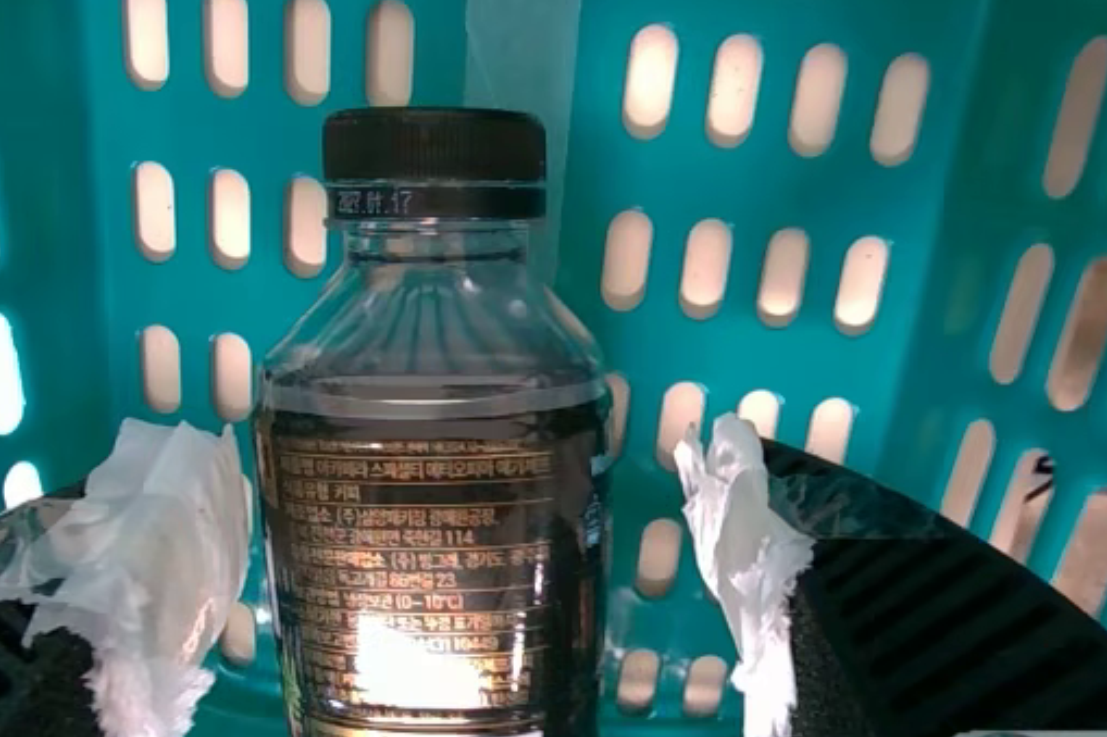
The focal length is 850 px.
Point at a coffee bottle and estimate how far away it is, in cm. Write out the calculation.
Location: (433, 607)
Endpoints: (266, 532), (601, 532)
Apparent size = 601 - 266 = 335 px
Physical size ~ 5.9 cm
Depth = focal length * physical size / apparent size = 850 * 5.9 / 335 = 15.0 cm
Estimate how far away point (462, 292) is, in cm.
14.4
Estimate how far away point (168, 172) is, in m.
0.190
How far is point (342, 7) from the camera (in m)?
0.176
